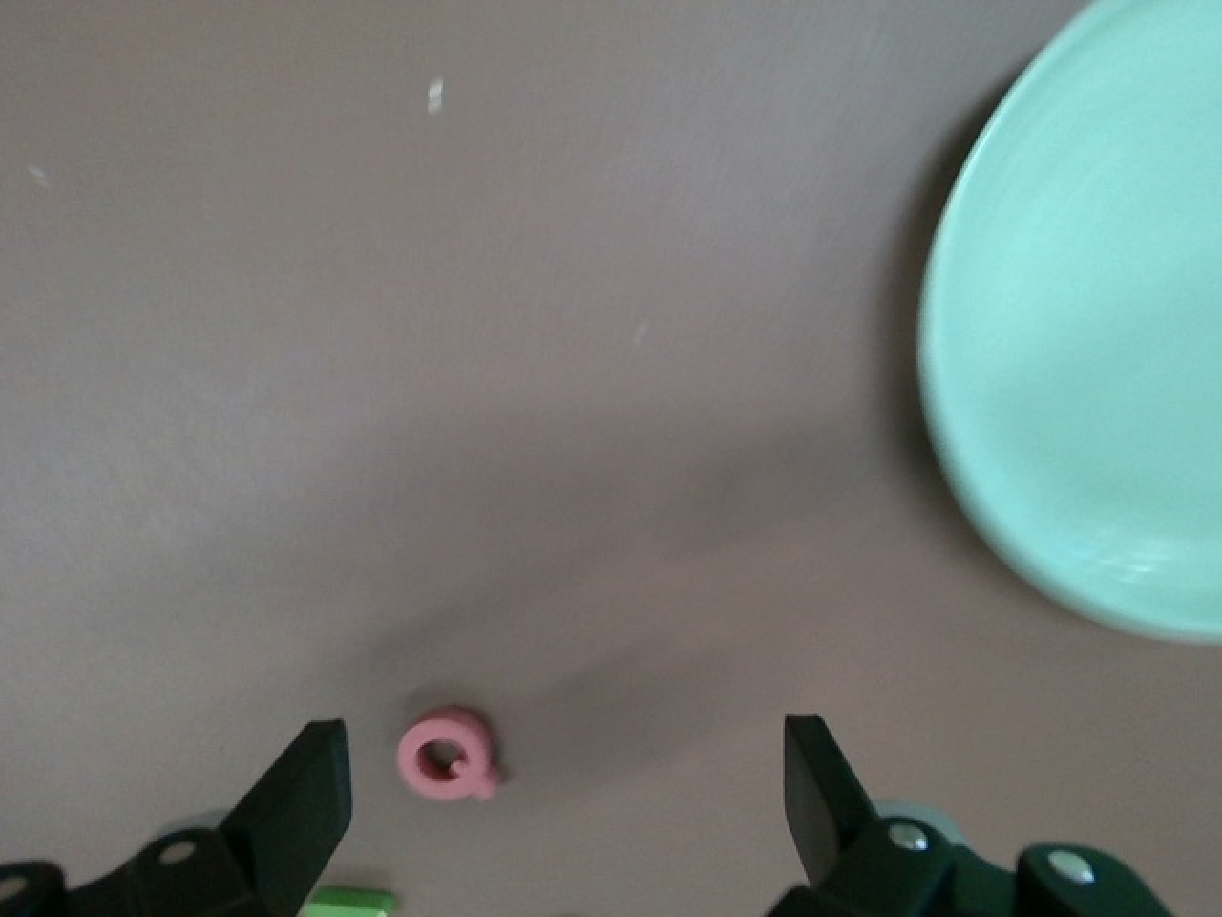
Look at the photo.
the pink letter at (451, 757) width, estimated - 35 mm
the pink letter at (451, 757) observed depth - 269 mm
